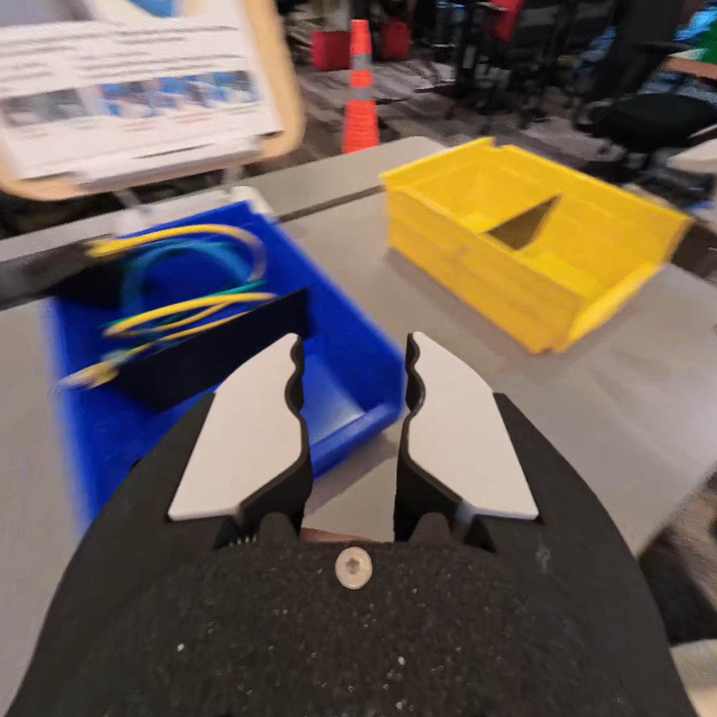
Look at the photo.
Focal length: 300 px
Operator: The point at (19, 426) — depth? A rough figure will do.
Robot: 29 cm
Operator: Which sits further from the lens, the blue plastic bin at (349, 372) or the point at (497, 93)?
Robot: the point at (497, 93)
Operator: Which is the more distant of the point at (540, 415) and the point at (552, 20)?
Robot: the point at (552, 20)
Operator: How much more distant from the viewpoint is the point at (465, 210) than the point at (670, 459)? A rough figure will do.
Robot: 24 cm
